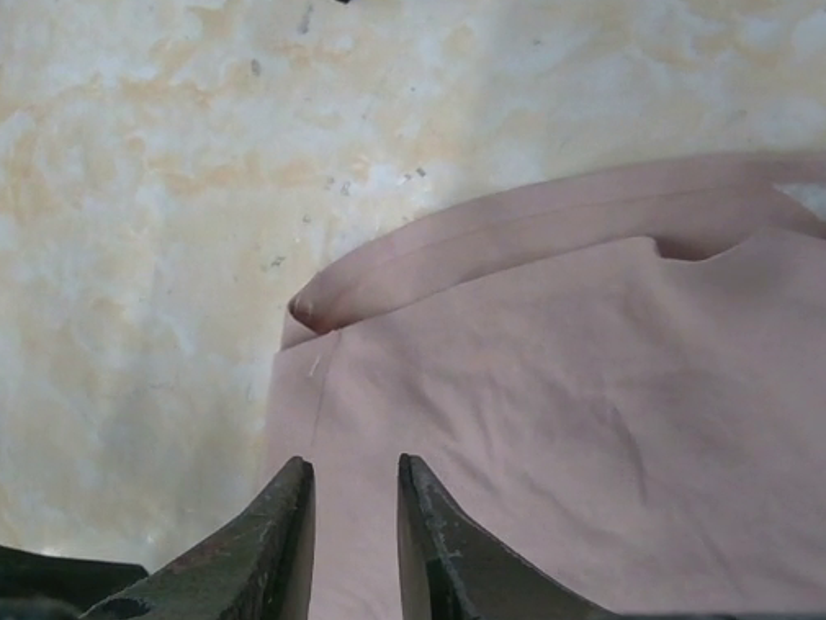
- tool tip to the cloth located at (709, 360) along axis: 4.0 centimeters
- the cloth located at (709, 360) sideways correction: Right 9.1 centimeters
